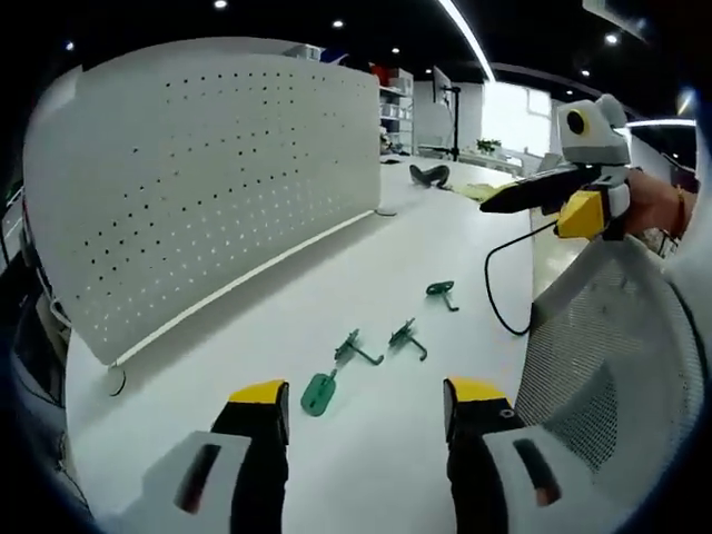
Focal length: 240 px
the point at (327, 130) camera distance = 40 centimeters.
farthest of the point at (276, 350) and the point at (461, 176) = The point at (461, 176).
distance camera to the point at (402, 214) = 61 centimeters.
